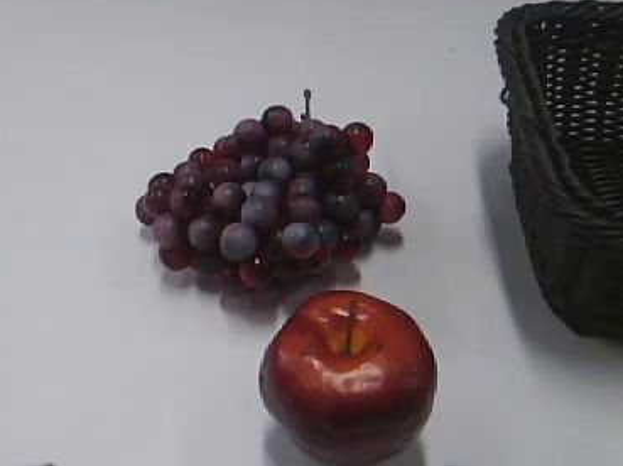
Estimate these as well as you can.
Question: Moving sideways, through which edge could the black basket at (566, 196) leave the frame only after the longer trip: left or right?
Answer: left

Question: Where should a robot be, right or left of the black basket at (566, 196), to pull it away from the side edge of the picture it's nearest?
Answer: left

